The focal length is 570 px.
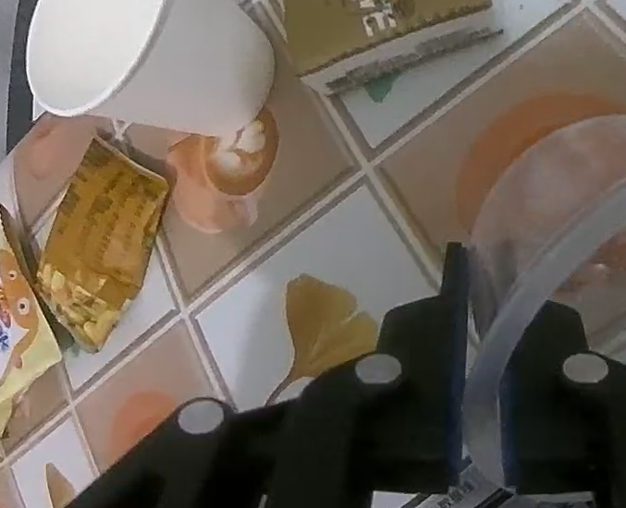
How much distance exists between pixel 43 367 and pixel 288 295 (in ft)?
0.510

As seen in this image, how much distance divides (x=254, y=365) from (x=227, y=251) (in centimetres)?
4.6

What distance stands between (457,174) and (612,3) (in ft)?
0.270

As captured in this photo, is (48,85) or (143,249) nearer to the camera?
(48,85)

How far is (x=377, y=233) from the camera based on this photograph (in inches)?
7.69

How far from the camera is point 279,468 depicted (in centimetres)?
6.9

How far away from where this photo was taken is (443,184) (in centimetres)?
18.5

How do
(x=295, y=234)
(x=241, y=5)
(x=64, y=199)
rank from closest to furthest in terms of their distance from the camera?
(x=295, y=234), (x=241, y=5), (x=64, y=199)

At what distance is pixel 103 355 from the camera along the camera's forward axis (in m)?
0.260

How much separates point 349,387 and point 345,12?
142 mm

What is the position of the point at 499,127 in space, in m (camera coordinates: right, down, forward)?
(0.062, -0.042, 0.178)

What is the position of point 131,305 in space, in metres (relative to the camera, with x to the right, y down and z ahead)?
(-0.084, 0.026, 0.252)

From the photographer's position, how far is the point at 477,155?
18.1 centimetres

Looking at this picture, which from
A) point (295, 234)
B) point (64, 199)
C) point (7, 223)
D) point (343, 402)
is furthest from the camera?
point (7, 223)

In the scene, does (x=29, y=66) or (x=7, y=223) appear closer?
(x=29, y=66)

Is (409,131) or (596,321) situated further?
(409,131)

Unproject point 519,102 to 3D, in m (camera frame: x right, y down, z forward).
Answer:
(0.068, -0.050, 0.175)

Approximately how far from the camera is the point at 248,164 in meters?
0.229

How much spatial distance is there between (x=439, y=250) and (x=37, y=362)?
21.9cm

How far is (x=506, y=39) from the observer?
18.1 cm

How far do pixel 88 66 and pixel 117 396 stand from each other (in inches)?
5.84

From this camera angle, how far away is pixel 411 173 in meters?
0.192

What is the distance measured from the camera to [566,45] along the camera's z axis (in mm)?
169
